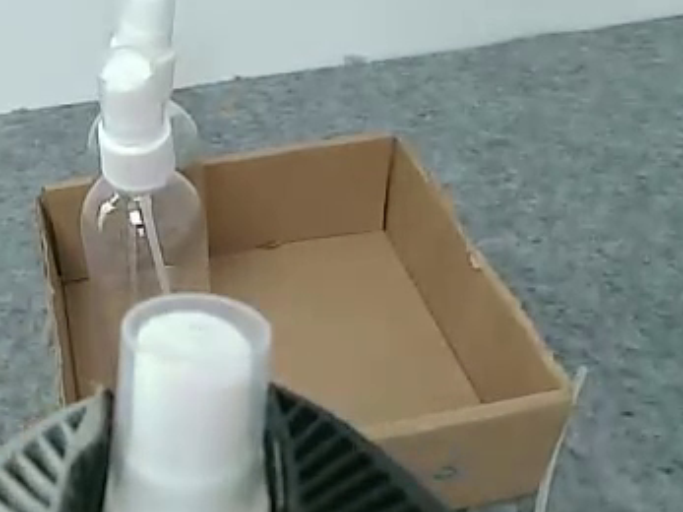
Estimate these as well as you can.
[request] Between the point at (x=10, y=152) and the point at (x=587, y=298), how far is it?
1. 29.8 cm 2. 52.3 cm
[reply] 1
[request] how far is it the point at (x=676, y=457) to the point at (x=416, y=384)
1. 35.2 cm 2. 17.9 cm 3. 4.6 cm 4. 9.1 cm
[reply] 4
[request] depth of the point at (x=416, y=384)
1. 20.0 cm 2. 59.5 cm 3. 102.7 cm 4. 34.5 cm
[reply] 4
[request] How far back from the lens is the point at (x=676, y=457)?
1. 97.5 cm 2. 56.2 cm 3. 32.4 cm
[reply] 3
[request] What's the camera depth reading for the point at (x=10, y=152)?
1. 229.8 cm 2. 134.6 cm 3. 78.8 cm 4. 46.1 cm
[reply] 4
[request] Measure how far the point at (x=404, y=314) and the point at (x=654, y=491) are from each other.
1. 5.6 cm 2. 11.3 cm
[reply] 2
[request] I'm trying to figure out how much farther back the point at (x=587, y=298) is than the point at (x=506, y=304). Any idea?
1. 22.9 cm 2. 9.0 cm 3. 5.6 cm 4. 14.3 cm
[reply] 3
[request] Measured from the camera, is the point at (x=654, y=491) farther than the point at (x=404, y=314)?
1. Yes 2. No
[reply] 2
